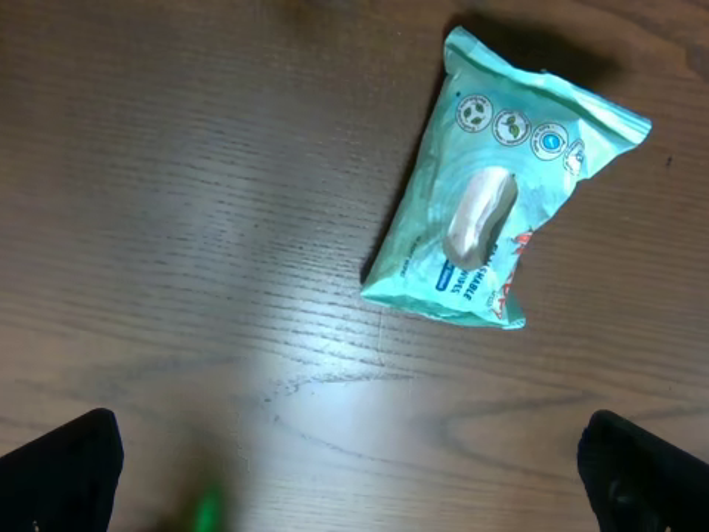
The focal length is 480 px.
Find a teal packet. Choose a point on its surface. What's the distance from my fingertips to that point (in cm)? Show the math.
Where the fingertips would meet: pixel (344, 437), depth ≈ 9.5 cm
Teal packet: pixel (501, 192), depth ≈ 18.9 cm
Ahead = object depth - fingertip depth = 18.9 - 9.5 = 9.4 cm
Right of the fingertips ≈ 6.1 cm
Down from the fingertips ≈ -6.3 cm
Straight-line distance = √(ahead² + right² + down²) = √(9.4² + 6.1² + (-6.3)²) = 12.9 cm
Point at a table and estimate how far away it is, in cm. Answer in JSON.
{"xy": [95, 222], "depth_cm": 23.1}
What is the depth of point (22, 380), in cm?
27.5
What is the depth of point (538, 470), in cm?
32.9
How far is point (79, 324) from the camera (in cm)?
25.8
